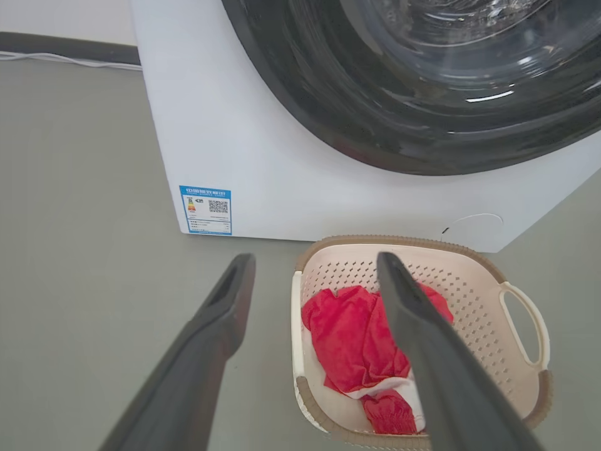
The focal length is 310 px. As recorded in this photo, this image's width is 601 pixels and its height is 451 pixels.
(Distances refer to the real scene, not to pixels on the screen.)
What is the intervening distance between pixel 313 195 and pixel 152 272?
307mm

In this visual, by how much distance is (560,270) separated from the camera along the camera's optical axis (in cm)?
67.8

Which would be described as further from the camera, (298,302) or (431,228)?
(431,228)

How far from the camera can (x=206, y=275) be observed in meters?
0.54

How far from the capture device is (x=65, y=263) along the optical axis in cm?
52.8

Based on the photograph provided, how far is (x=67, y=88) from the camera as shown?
846mm

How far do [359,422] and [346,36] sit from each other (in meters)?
0.44

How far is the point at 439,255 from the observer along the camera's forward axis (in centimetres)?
45.5

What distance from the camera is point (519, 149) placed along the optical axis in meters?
0.37

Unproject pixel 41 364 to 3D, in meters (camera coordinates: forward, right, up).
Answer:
(0.424, -0.358, -0.193)

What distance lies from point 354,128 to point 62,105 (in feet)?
2.68

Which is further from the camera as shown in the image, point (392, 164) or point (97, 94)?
point (97, 94)

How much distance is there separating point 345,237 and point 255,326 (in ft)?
0.68

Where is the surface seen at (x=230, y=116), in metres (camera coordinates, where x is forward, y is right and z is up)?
(0.370, -0.081, 0.127)

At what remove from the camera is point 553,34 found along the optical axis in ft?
1.02

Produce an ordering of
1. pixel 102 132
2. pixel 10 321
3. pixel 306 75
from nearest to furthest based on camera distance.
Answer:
1. pixel 306 75
2. pixel 10 321
3. pixel 102 132

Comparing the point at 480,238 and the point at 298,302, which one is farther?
the point at 480,238

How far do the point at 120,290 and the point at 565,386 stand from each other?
790mm

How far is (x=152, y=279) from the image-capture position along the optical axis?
52.7 centimetres

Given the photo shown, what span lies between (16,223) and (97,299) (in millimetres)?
233

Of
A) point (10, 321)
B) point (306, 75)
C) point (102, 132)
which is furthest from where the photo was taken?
point (102, 132)

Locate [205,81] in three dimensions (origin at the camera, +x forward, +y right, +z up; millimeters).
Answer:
(336, -101, 152)

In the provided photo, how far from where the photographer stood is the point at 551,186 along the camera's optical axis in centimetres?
46.2
